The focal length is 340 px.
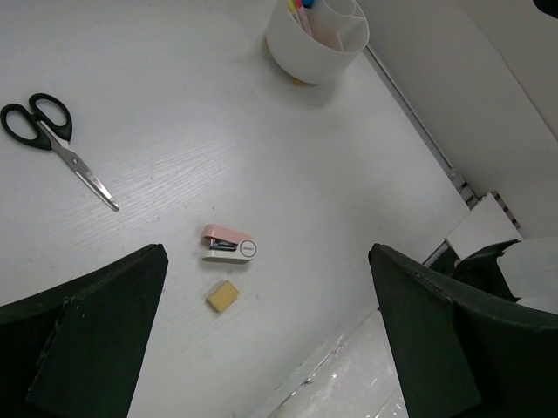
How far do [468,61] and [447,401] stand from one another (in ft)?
2.274

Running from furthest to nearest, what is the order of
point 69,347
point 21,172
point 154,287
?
point 21,172 > point 154,287 > point 69,347

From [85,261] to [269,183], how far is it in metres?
0.244

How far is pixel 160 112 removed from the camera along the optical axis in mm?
443

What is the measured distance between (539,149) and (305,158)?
1.423 ft

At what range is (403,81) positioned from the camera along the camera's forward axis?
0.715m

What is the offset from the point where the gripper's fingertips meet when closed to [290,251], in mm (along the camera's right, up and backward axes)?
(18, -34, -309)

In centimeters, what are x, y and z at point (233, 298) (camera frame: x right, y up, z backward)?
(-5.6, -9.7, -39.4)

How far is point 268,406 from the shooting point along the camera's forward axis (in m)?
0.382

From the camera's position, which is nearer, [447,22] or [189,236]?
[189,236]

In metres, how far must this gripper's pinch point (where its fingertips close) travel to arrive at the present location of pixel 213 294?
0.259

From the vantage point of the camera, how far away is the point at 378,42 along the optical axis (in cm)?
71.4

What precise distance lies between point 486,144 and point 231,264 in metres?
0.555

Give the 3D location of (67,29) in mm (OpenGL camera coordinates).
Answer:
(-269, 233, -425)

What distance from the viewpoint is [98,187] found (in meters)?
0.380

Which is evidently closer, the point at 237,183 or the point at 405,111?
the point at 237,183

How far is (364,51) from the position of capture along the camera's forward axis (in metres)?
0.691

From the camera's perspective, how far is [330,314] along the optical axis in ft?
1.484

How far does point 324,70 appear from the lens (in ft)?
1.710

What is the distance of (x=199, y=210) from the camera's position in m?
0.423

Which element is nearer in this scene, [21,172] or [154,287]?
[154,287]

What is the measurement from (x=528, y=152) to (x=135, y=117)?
664mm

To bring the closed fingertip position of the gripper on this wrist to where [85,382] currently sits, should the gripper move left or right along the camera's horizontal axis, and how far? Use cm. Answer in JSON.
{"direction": "left", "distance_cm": 4.6}

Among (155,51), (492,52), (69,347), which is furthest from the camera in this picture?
(492,52)

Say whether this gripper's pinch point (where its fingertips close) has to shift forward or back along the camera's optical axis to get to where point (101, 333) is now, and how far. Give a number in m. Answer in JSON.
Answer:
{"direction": "back", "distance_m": 0.053}

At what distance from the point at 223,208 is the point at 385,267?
1.077ft

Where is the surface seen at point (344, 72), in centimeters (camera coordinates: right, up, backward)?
(11.6, 26.0, -62.4)
